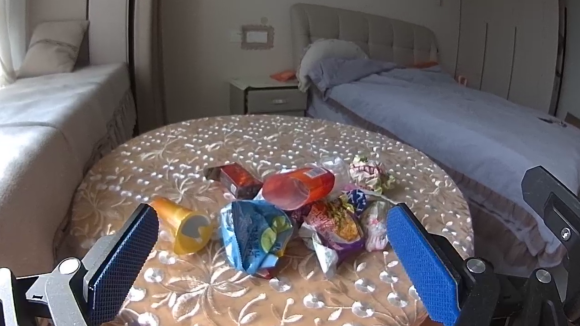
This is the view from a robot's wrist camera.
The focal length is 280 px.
1. If you kept only the pixel columns with index below width / 2, would the yellow cup still be visible?
yes
2. If the robot finishes with the yellow cup and moves on to the orange plastic bottle near column 299, row 187, is its sideways motion in the image to the right or left?
right
3. Would the crumpled wrapper near column 370, row 175 take up less of the picture if it were relocated to the yellow cup's position?
no
4. Taking the top-left corner as the origin, which would have the maximum y pixel coordinate, the crumpled wrapper near column 370, row 175 or the yellow cup?
the yellow cup
